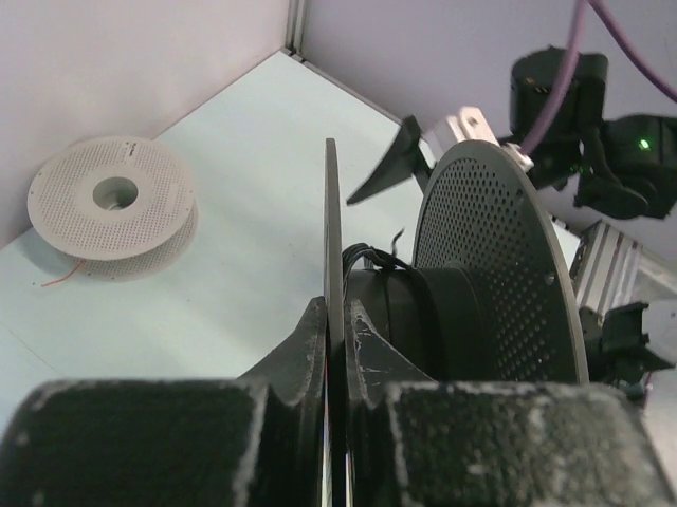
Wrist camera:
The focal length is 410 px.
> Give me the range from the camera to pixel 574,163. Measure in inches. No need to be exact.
14
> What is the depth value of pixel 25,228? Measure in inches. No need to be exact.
22
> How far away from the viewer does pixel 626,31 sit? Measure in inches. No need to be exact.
23
